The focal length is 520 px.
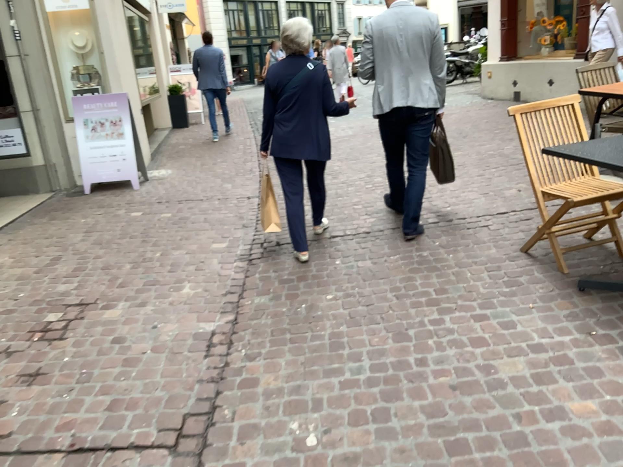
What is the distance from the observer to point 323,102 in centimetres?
350

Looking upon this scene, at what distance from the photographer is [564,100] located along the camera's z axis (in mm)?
3186

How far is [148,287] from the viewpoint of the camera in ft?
11.4

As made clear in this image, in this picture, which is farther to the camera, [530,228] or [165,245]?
[165,245]

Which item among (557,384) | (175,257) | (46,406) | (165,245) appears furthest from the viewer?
(165,245)

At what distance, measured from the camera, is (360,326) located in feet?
8.92

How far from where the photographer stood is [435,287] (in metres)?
2.99

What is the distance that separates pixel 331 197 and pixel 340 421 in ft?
10.2

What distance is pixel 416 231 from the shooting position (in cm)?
372

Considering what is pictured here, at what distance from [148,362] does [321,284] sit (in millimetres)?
1150

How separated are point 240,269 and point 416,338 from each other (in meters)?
1.52

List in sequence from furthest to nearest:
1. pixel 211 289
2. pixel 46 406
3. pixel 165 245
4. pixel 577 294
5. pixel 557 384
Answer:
pixel 165 245, pixel 211 289, pixel 577 294, pixel 46 406, pixel 557 384

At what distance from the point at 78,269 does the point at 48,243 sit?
0.81 m

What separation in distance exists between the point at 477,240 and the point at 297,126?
4.75ft

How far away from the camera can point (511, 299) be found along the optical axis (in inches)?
108

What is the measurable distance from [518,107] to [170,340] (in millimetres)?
2426

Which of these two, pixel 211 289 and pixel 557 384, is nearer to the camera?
pixel 557 384

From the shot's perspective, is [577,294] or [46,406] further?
[577,294]

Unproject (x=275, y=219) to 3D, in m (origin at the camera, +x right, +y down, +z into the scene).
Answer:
(-0.27, -0.13, 4.43)

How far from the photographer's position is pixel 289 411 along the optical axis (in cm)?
216

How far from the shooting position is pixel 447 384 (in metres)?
2.17

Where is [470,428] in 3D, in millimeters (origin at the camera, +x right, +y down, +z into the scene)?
(607, 722, 1924)

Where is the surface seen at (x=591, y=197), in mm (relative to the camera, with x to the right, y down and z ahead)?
(1546, -199, 2809)
